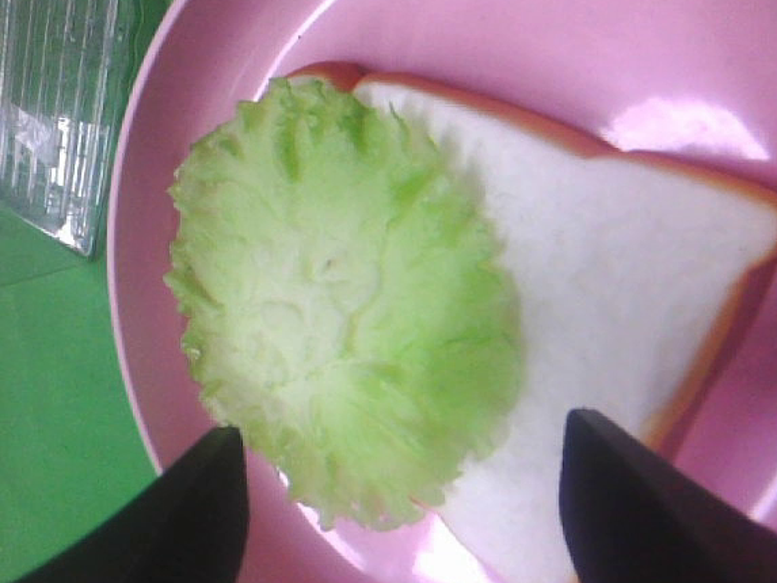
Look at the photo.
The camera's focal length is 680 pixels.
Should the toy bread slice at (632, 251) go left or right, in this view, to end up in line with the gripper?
Left

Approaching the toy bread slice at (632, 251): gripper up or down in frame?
Up

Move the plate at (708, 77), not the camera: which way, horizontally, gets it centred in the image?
Left

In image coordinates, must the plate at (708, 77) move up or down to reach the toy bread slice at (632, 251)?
Down

